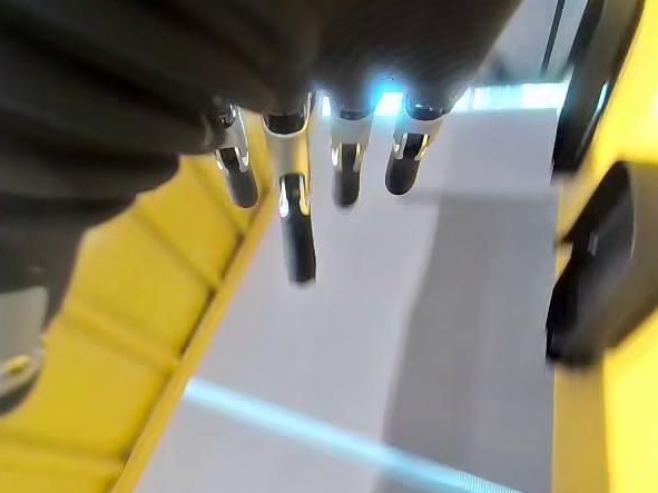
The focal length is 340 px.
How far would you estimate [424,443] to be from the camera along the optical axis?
768mm

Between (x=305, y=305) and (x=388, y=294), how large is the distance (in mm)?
274

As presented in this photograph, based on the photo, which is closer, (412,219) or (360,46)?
(360,46)

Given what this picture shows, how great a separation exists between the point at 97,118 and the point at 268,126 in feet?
0.190

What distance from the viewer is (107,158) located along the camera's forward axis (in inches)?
2.91

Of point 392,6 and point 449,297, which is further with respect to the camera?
point 449,297

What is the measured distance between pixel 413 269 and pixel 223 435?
2.430ft

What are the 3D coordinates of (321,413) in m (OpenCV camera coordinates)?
(-0.021, 0.443, 0.882)

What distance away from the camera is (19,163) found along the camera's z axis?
67 mm

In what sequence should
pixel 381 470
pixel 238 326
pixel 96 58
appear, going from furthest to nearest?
pixel 238 326, pixel 381 470, pixel 96 58

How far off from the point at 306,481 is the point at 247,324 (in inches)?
19.83

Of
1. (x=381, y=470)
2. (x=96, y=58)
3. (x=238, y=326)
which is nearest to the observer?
(x=96, y=58)

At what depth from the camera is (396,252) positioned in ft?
3.740

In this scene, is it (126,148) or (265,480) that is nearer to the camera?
(126,148)

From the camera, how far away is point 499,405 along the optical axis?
768 millimetres

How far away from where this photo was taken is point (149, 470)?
36.13 inches

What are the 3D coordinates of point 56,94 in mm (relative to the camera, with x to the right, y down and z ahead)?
(-51, -28, 61)

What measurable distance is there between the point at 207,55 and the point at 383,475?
0.901m

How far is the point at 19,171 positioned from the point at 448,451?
888 millimetres

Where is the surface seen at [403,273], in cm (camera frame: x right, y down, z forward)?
(23.8, 8.6, 108.2)

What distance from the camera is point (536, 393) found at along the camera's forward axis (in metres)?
0.760

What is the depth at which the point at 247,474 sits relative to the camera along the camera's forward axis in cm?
83.9

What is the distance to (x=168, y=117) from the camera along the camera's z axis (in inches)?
2.43
